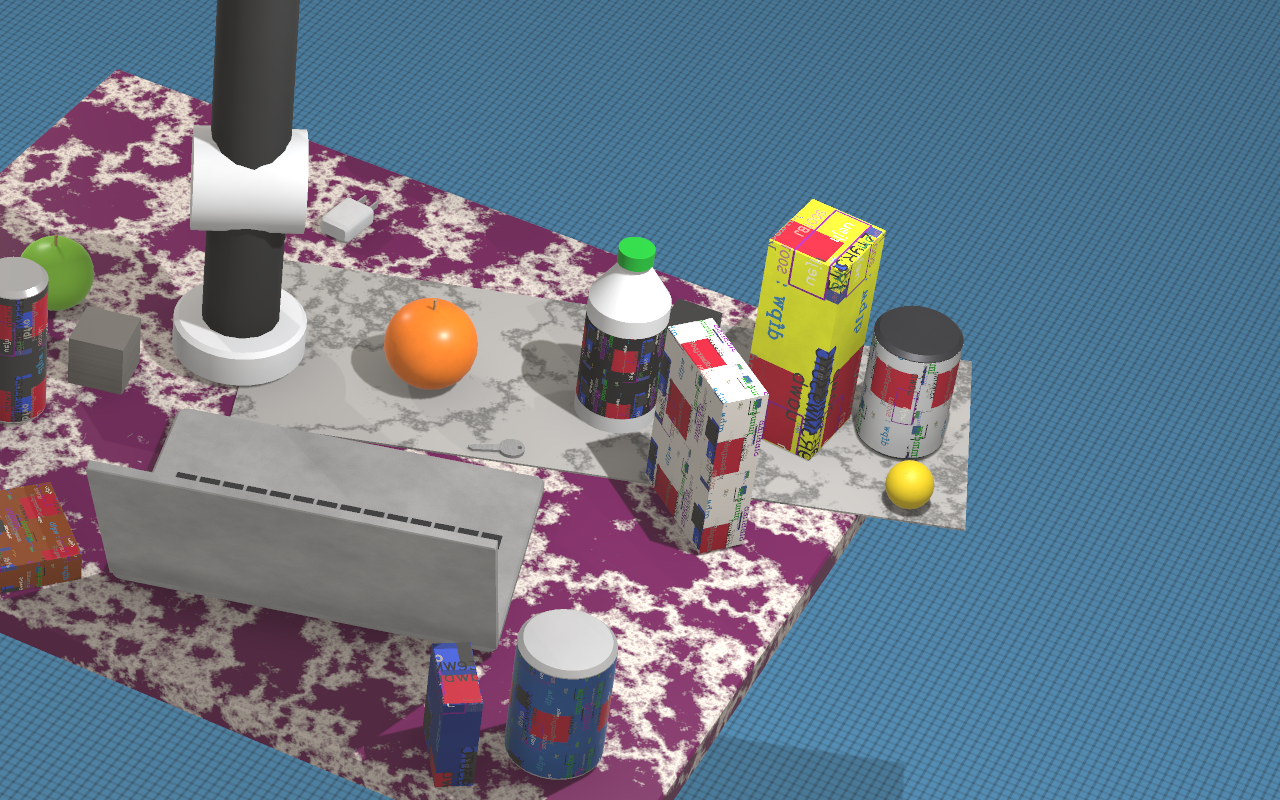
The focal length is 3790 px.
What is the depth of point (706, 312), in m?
3.203
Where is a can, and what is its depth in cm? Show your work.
Position in the image: (560, 694)
Edges: (548, 778), (572, 610)
Size in the image = sqrt((572 - 548)**2 + (778 - 610)**2) = 170 px
True size ~ 12.6 cm
Distance = focal length * true size / size in the image = 3790 * 12.6 / 170 = 280.9 cm
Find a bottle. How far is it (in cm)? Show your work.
Position in the image: (623, 342)
Edges: (584, 329), (665, 340)
Size in the image = sqrt((665 - 584)**2 + (340 - 329)**2) = 82 px
True size ~ 6.6 cm
Distance = focal length * true size / size in the image = 3790 * 6.6 / 82 = 305.0 cm
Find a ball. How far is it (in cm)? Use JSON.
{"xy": [909, 484], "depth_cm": 305.6}
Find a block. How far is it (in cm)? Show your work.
Position in the image: (104, 350)
Edges: (95, 388), (112, 312)
Size in the image = sqrt((112 - 95)**2 + (388 - 312)**2) = 78 px
True size ~ 6.4 cm
Distance = focal length * true size / size in the image = 3790 * 6.4 / 78 = 311.0 cm
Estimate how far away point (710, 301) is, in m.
3.275
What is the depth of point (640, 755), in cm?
282.5
